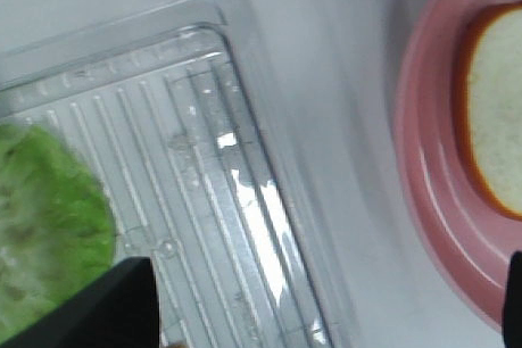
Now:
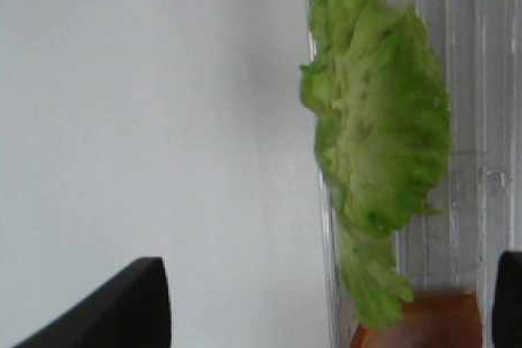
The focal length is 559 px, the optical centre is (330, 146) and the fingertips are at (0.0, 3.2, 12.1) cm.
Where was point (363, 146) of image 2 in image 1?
[27, 245]
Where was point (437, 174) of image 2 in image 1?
[107, 253]
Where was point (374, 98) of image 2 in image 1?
[27, 204]
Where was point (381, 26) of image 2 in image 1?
[5, 148]
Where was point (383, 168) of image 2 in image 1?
[58, 259]
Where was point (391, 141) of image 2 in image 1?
[58, 235]
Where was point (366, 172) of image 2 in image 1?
[41, 266]
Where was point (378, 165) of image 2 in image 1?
[52, 257]
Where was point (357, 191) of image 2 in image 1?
[36, 284]
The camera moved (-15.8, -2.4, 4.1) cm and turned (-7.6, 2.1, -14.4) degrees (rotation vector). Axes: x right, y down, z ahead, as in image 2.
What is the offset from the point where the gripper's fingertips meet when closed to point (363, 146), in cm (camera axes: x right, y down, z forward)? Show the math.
Same point in image 1: (27, 245)
Lens distortion: small
With the camera's turn undone = (27, 245) rotated by (7.6, -2.1, 14.4) degrees = (-4, 90)
Shift in x = -4 - 363 = -367 px
Pixels from centre = -4 - 330 = -334 px
Depth = (focal length · move right - pixels from centre · move ahead) / shift = (559 · (-15.8) - (-334) · 4.1) / (-367) = (-8832.2 - (-1369.4)) / (-367) = -7462.8 / (-367) = 20.3 cm
Right of the camera = (x - centre x) · depth / focal length = (363 - 330) · 20.3 / 559 = 1.2 cm
Down from the camera = (y - centre y) · depth / focal length = (146 - 146) · 20.3 / 559 = 0.0 cm
Offset = (right, down, depth) - fingertips = (1.2, 0.0, 20.3) - (0.0, 3.2, 12.1) = (1.2, -3.2, 8.2) cm
Between the fingers? no
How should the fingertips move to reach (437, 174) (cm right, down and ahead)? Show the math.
Same point in image 1: (107, 253)
Lens distortion: small
With the camera's turn undone = (107, 253) rotated by (7.6, -2.1, 14.4) degrees = (75, 118)
Shift in x = 75 - 437 = -362 px
Pixels from centre = 75 - 330 = -255 px
Depth = (focal length · move right - pixels from centre · move ahead) / shift = (559 · (-15.8) - (-255) · 4.1) / (-362) = (-8832.2 - (-1045.5)) / (-362) = -7786.7 / (-362) = 21.5 cm
Right of the camera = (x - centre x) · depth / focal length = (437 - 330) · 21.5 / 559 = 4.1 cm
Down from the camera = (y - centre y) · depth / focal length = (174 - 146) · 21.5 / 559 = 1.1 cm
Offset = (right, down, depth) - fingertips = (4.1, 1.1, 21.5) - (0.0, 3.2, 12.1) = (4.1, -2.1, 9.4) cm
Between the fingers? no
